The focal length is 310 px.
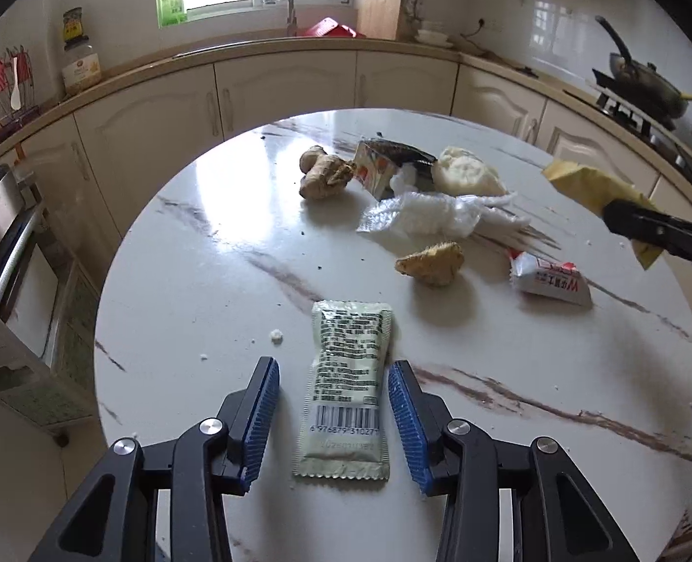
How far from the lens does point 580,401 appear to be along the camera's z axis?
4.90 inches

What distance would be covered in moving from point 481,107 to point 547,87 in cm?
31.4

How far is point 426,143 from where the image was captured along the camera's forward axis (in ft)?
1.05

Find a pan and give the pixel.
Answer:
(643, 84)

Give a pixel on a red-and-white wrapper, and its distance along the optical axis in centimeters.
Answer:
(552, 282), 16.1 centimeters

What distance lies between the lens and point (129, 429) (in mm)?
108

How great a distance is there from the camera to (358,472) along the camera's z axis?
0.10 metres

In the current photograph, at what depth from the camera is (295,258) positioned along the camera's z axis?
184 mm

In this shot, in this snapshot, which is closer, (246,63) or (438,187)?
(438,187)

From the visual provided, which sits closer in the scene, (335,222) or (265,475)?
(265,475)

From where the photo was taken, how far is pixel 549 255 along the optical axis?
0.648 ft

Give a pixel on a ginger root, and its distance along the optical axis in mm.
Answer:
(324, 173), 209 mm

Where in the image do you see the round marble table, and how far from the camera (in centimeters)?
(213, 262), 18.2 centimeters

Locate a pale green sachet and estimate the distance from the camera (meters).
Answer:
[349,383], 0.124 meters

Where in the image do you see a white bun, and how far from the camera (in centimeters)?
(468, 178), 20.2 centimeters

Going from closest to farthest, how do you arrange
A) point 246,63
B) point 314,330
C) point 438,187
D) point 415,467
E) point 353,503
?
point 415,467 → point 353,503 → point 314,330 → point 438,187 → point 246,63

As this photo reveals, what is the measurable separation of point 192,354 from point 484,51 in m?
2.05

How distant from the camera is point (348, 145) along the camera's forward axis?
0.30 meters

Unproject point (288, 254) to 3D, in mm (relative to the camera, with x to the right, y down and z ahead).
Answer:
(-35, -16, 187)

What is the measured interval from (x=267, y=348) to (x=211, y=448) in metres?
0.08

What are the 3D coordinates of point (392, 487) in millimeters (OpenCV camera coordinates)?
(19, 82, 104)

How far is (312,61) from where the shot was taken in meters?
0.75

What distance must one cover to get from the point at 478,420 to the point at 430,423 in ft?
0.19
